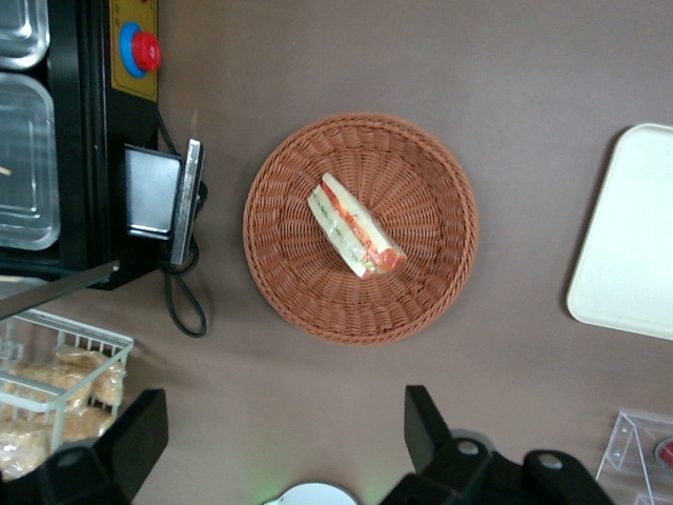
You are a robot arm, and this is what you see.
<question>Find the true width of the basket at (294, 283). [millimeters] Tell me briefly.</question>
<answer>The basket at (294, 283) is roughly 291 mm across.</answer>
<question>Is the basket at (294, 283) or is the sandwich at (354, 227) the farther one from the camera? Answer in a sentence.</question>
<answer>Seen from the camera, of the basket at (294, 283) and the sandwich at (354, 227) the further one is the basket.</answer>
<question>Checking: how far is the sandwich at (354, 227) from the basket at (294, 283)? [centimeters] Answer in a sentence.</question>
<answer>A string stretched from the sandwich at (354, 227) to the basket at (294, 283) would measure 15.0 cm.</answer>
